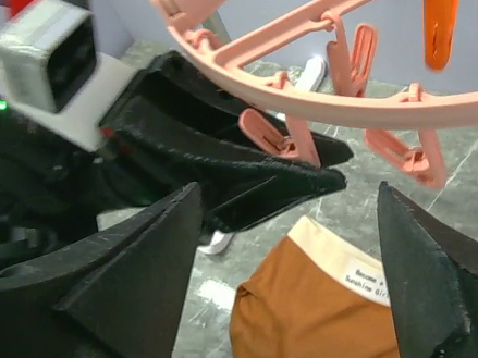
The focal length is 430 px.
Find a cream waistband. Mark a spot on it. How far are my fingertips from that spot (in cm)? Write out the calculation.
Where the fingertips would meet: at (286, 195), depth ≈ 14.9 cm
Cream waistband: at (341, 259), depth ≈ 53.8 cm
Ahead = object depth - fingertip depth = 53.8 - 14.9 = 38.9 cm
Right of the fingertips ≈ 5.4 cm
Down from the fingertips ≈ 12.9 cm
Distance = √(ahead² + right² + down²) = √(38.9² + 5.4² + 12.9²) = 41.3 cm
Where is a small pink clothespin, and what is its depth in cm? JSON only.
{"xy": [420, 161], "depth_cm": 21.6}
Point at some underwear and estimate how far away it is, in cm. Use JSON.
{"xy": [314, 343], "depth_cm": 49.0}
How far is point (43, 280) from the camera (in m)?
0.068
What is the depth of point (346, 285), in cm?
50.8
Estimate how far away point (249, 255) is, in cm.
58.4
